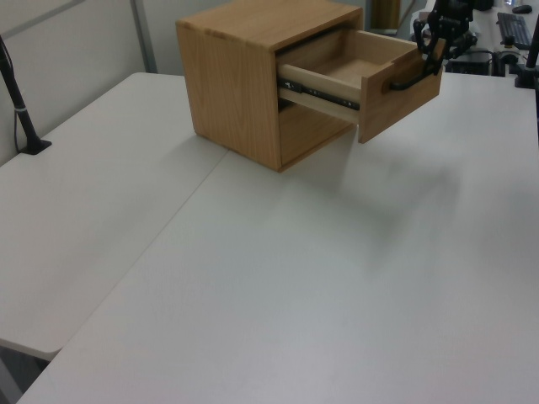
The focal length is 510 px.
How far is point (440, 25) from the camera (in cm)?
102.7
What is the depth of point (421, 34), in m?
1.052
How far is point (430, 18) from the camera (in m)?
1.033
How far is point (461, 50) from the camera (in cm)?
104.7
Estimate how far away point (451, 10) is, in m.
0.990
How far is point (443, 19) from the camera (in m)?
1.027
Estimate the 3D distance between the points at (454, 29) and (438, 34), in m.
0.031
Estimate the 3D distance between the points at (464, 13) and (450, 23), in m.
0.039
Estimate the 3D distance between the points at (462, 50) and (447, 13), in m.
0.091
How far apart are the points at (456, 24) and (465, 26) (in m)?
0.018
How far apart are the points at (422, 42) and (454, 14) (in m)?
0.086
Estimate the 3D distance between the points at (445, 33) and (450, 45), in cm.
2.7
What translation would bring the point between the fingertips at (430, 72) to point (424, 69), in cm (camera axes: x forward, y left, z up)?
-1.1, 1.6, 0.4
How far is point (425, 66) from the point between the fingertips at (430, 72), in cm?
2.4
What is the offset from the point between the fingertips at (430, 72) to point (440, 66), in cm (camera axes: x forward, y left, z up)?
-2.4, -1.2, 0.8
